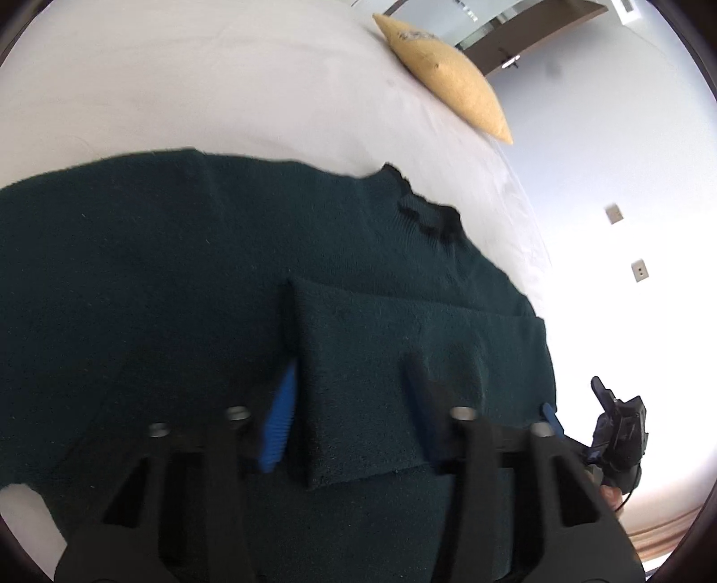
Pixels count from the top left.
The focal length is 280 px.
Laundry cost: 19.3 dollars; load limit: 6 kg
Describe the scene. A dark garment is spread out on a white-covered bed, with one sleeve folded across its front. A yellow cushion lies near the far edge, beside a pale wall with two small square plates. Dark gripper fingers reach in from the bottom, and another dark device is visible at the right.
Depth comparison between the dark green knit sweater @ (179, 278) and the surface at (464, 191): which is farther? The surface at (464, 191) is further.
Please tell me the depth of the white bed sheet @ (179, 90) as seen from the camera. About 5.9 in.
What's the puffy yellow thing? A pillow or cushion
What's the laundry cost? 19.3 dollars
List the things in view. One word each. Sweater, sheet, pillow, wall, sockets, gripper
